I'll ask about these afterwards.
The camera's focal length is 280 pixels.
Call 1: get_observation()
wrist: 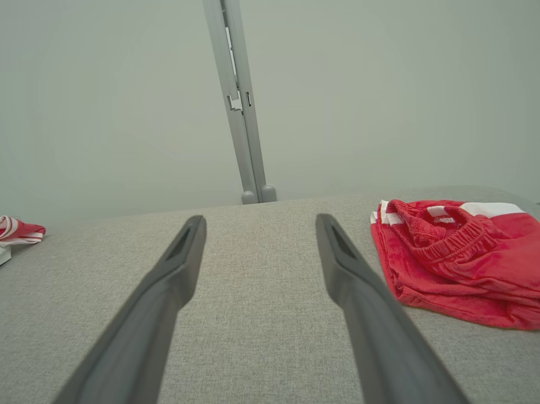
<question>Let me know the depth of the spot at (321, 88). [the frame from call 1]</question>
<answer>~26.0 in</answer>
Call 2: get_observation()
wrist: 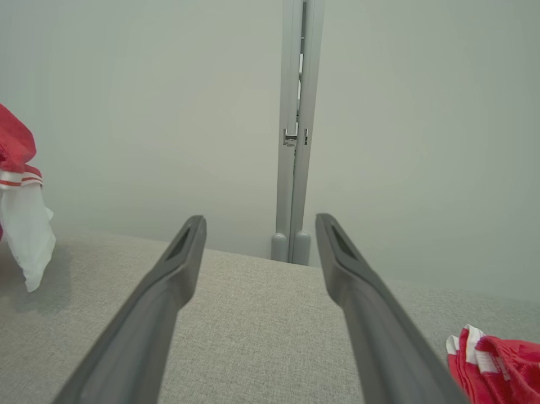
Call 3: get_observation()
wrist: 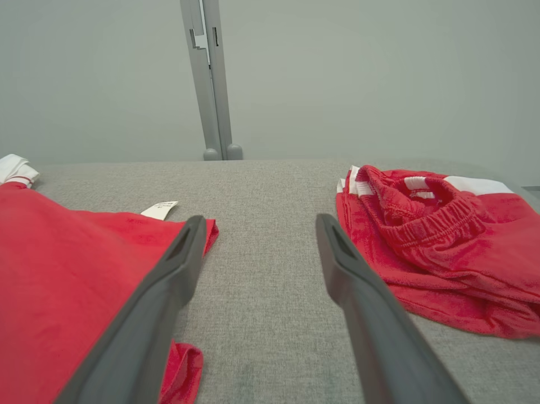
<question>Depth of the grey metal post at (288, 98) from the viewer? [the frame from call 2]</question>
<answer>~22.5 in</answer>
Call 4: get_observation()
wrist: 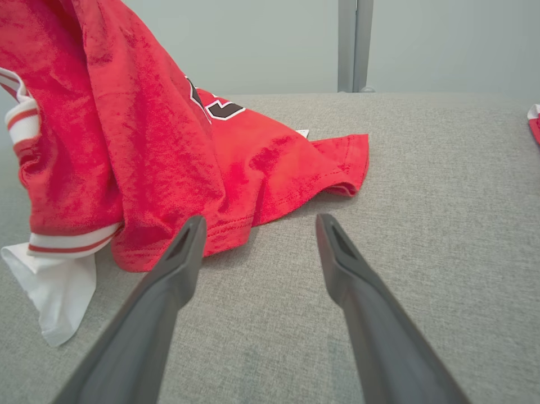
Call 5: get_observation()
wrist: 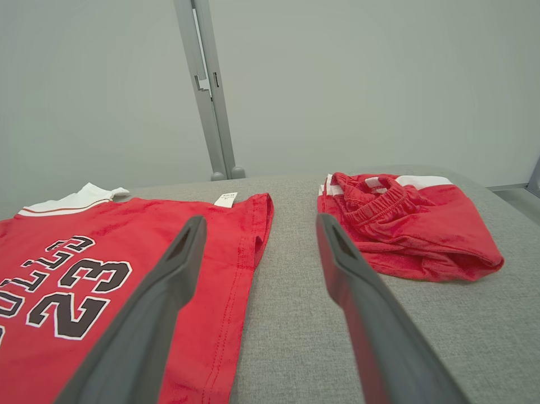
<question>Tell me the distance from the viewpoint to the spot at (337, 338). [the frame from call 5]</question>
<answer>~8.5 in</answer>
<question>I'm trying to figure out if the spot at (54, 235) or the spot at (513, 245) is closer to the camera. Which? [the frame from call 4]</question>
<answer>the spot at (54, 235)</answer>
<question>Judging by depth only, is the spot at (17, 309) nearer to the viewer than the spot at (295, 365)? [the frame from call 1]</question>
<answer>no</answer>
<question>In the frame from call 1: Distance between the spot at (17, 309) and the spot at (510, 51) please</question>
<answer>~39.6 in</answer>
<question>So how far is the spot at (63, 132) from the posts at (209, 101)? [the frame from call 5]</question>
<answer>~16.1 in</answer>
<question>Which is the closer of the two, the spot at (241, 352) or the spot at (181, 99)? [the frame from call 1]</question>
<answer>the spot at (241, 352)</answer>
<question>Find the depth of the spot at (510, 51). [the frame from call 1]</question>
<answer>~24.6 in</answer>
